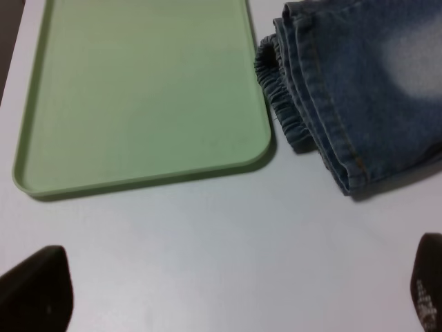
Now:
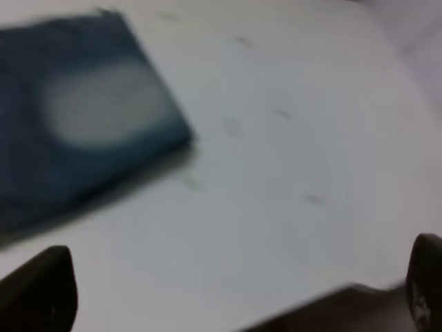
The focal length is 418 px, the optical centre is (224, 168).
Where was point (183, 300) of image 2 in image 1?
[381, 259]
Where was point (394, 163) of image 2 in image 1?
out of view
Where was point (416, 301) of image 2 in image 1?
on the gripper
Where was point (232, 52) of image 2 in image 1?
out of view
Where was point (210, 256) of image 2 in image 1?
[407, 215]
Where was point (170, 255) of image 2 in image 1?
[362, 213]
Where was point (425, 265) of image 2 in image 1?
on the gripper
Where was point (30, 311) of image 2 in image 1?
on the gripper
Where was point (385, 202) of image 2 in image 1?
out of view
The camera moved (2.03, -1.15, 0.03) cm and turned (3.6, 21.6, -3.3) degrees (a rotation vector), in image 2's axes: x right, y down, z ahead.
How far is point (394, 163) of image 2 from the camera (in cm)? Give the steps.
In image 1: out of view, so can't triangulate
Estimated depth ~ 49.1 cm
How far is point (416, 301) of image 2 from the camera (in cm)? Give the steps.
In image 1: it moves with the camera, so can't triangulate
Estimated depth ~ 11.8 cm
